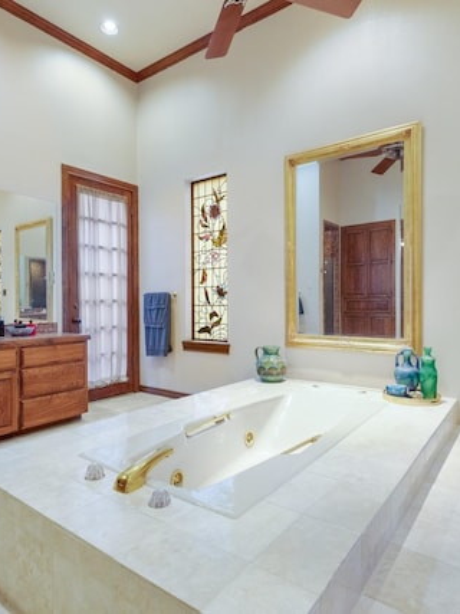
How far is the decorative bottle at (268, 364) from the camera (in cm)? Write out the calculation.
Endpoints: (270, 345), (270, 383)
True size ≈ 30.1 cm
Size in pixels = 383 - 345 = 38 px
Focal length ≈ 400 px
Depth = focal length × true size / size in pixels = 400 × 30.1 / 38 = 316.8 cm
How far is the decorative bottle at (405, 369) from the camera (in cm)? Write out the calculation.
Endpoints: (408, 348), (408, 391)
True size ≈ 28.3 cm
Size in pixels = 391 - 348 = 43 px
Depth = focal length × true size / size in pixels = 400 × 28.3 / 43 = 263.3 cm
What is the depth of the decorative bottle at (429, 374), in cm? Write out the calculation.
Endpoints: (428, 346), (429, 400)
True size ≈ 34.1 cm
Size in pixels = √((429 - 428)² + (400 - 346)²) = 54 px
Depth = focal length × true size / size in pixels = 400 × 34.1 / 54 = 252.6 cm
